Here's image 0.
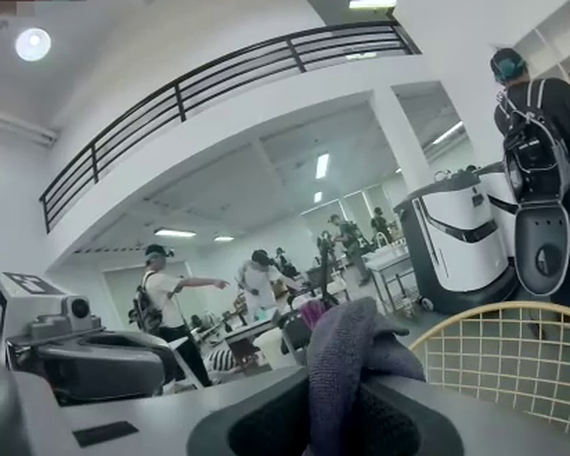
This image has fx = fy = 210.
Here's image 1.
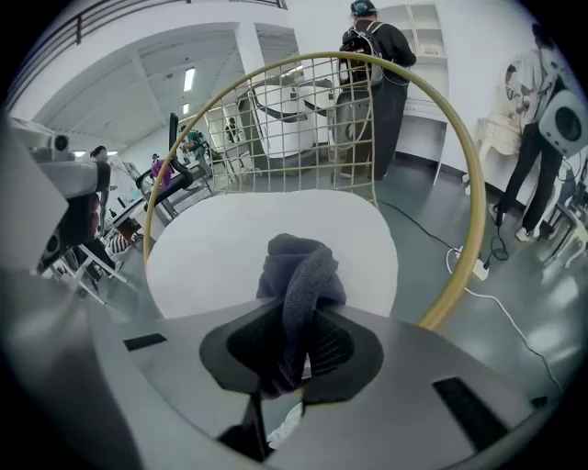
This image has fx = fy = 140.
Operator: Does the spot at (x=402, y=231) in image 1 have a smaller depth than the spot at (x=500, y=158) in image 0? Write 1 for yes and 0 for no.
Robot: 1
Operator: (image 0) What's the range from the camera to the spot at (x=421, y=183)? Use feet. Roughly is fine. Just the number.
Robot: 6
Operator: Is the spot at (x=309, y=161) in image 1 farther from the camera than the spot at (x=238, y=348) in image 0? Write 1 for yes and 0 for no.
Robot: 0
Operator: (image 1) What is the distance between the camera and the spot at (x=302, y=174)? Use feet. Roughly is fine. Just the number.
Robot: 5
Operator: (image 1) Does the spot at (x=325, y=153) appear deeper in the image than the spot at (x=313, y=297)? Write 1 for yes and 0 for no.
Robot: 1
